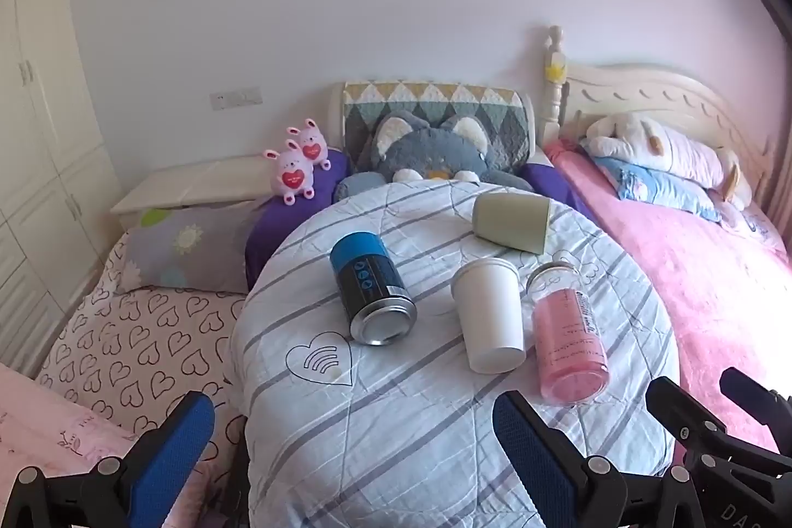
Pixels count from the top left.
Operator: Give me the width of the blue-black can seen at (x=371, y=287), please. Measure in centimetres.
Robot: Close to 6.1 cm.
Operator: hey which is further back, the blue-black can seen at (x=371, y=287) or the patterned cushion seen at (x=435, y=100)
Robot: It would be the patterned cushion.
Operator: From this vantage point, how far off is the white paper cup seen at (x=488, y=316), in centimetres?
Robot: Roughly 28.2 cm from the viewpoint.
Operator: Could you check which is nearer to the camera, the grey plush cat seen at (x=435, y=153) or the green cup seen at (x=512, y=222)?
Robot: The green cup is closer.
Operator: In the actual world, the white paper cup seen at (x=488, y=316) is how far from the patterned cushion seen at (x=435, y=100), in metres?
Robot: The distance is about 1.040 m.
